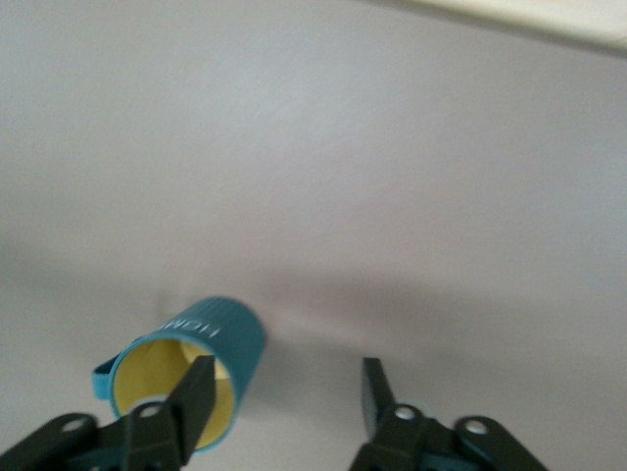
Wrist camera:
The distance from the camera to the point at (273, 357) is 32.4 cm.
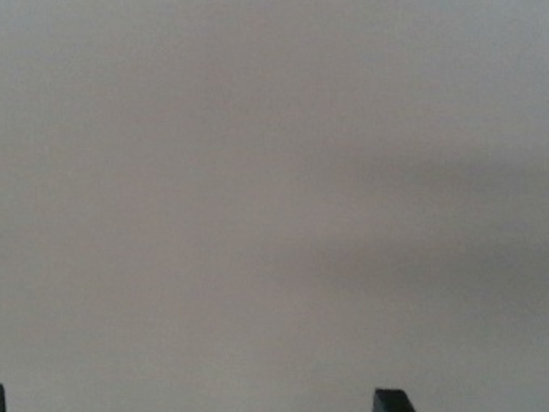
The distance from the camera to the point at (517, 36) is 53.9 cm.
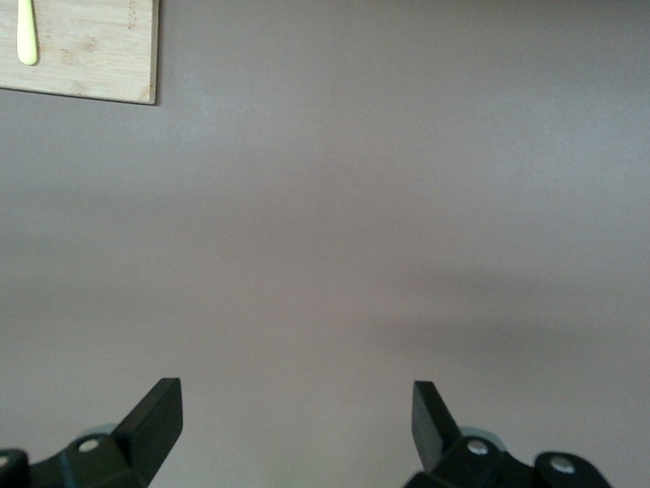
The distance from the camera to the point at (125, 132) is 54.2 cm.
